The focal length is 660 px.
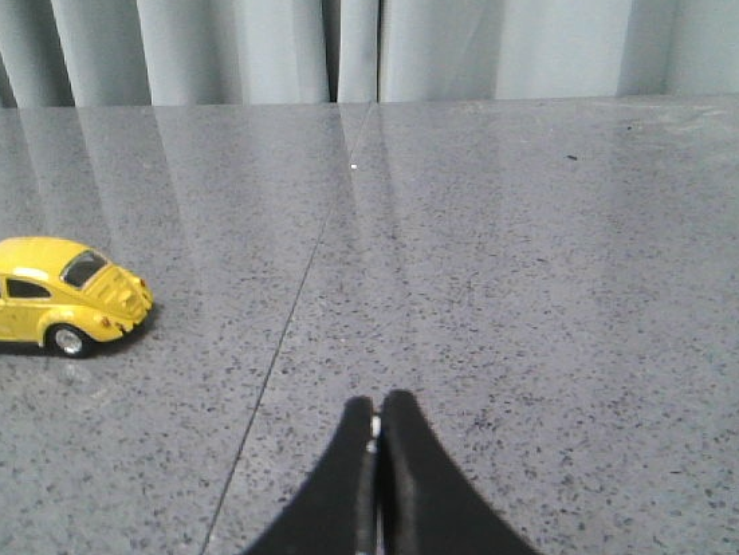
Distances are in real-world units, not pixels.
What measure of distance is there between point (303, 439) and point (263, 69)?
1.745 ft

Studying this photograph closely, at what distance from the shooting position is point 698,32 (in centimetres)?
64.2

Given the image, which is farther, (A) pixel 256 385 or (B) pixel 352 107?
(B) pixel 352 107

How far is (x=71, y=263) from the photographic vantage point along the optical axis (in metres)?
0.288

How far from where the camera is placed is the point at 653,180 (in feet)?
1.453

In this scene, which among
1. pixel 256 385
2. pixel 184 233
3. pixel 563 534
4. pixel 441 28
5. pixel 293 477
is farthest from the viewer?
pixel 441 28

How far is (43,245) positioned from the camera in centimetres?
29.7

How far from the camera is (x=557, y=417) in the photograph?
0.238 metres

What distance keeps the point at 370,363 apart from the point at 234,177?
0.261 metres

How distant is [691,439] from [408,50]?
0.512m

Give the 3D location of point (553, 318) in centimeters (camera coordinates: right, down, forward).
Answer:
(8.3, 1.8, 29.7)

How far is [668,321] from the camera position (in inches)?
11.42

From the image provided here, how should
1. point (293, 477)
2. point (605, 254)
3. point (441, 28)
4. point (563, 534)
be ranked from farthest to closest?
point (441, 28) > point (605, 254) > point (293, 477) > point (563, 534)

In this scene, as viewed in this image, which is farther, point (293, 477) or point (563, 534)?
point (293, 477)

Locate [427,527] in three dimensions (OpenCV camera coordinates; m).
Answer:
(0.006, 0.028, 0.074)

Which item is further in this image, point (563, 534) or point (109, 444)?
point (109, 444)

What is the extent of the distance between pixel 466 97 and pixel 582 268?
0.398m

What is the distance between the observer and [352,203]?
43.3cm

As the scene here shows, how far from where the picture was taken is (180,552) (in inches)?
7.69

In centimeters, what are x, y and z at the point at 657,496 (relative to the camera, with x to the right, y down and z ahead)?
(8.8, 6.7, 20.5)

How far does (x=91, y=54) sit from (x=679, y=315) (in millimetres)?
650

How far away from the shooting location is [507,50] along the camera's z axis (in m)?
0.665

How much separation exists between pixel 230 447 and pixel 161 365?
6.4 cm
